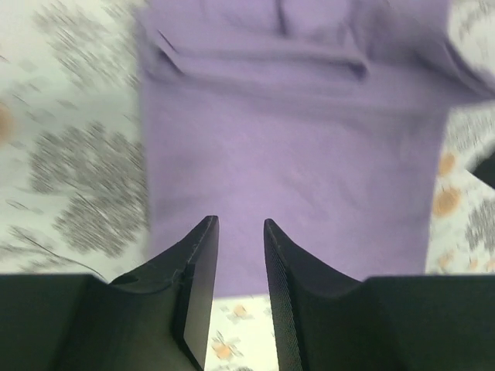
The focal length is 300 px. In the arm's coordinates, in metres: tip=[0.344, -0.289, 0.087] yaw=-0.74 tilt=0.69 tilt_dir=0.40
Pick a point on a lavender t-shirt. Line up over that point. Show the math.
Lavender t-shirt: at (295, 112)
Where the gripper would land: (206, 189)
Offset right in the picture ≈ 0.065 m
Offset up in the picture ≈ 0.052 m
Picture right, in the arm's axes = (cos(yaw), sin(yaw)) = (cos(-0.74), sin(-0.74)) = (0.738, -0.674)
Picture up, in the arm's axes = (-sin(yaw), cos(yaw)) = (0.674, 0.738)
Move = offset right × picture right + offset up × picture up = 0.065 × (0.738, -0.674) + 0.052 × (0.674, 0.738) = (0.083, -0.005) m
New position = tip + move = (0.344, -0.289) + (0.083, -0.005) = (0.427, -0.294) m
Distance to move = √(0.083² + (-0.005)²) = 0.083 m
Lined up already (within 0.02 m)? 0.083 ≥ 0.02, so no
